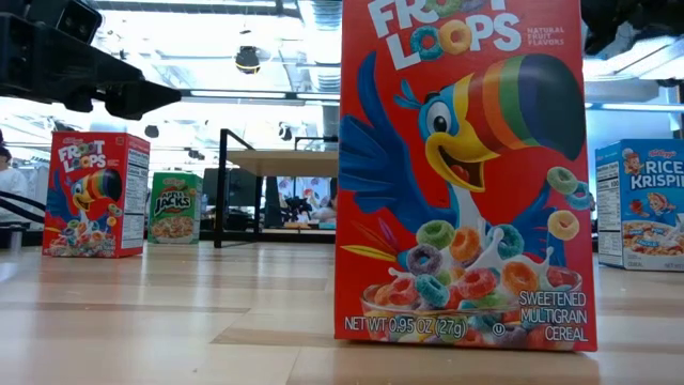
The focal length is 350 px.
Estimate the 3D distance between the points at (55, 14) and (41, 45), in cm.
7.4
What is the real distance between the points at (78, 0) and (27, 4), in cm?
7.6
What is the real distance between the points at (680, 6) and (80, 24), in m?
0.643
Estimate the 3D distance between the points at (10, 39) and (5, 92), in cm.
10.0
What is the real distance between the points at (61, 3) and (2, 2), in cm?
7.5
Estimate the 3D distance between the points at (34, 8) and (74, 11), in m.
0.031
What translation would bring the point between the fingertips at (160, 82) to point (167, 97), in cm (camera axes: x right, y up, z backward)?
-1.2, -0.5, -3.8
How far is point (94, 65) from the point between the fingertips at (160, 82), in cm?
6.2
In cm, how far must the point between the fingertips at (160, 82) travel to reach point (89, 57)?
6.5
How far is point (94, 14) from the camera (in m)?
0.381
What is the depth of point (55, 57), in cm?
30.8
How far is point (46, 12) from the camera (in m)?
0.340
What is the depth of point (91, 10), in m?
0.372
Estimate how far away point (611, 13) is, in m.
0.430
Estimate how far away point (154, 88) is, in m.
0.407
